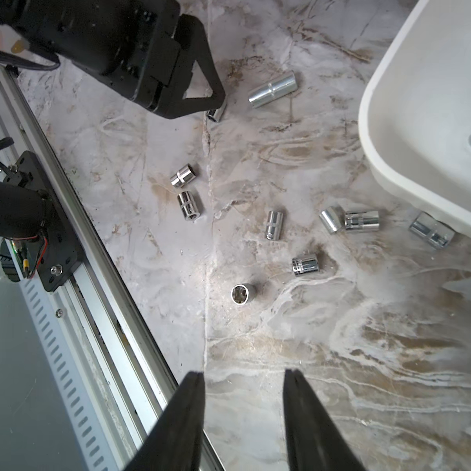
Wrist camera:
the aluminium rail seen at 111,280 separation from fingertips = 274 mm
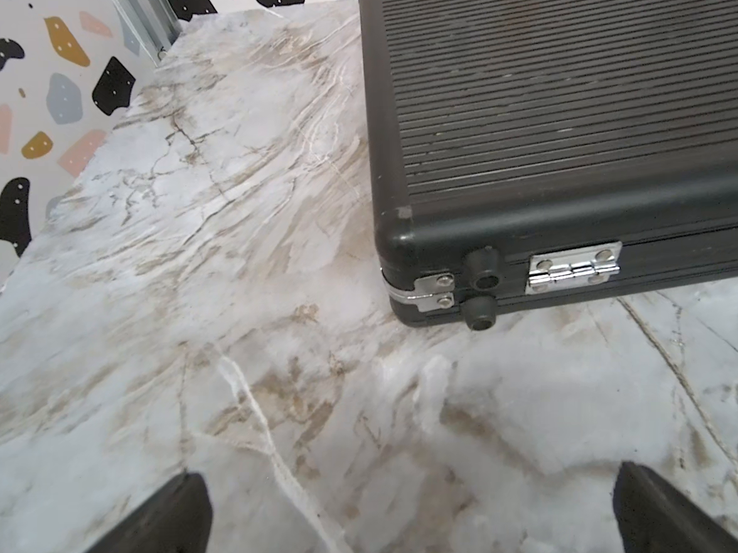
the black case seen at 665,88 separation from fingertips = 164 mm
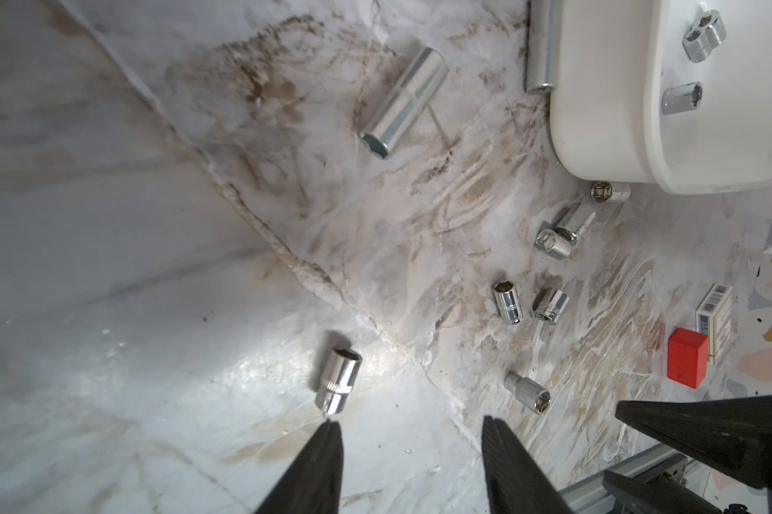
the short socket seen at 338,379 separation from fingertips = 55 mm
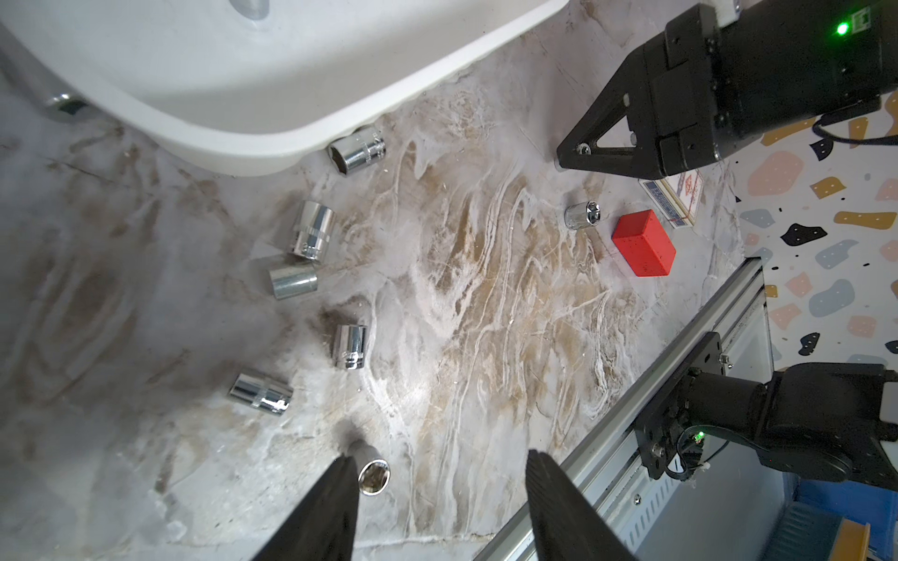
the socket seen at 373,476 separation from fingertips = 76 mm
